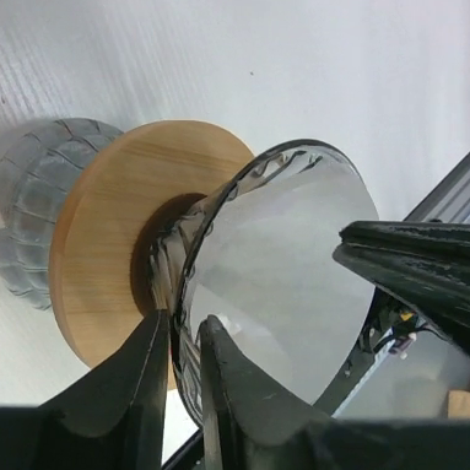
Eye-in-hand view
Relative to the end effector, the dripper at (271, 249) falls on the right.
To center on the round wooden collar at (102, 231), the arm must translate left.
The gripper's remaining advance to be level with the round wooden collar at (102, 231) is 41 mm.
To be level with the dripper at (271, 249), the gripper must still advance 26 mm.
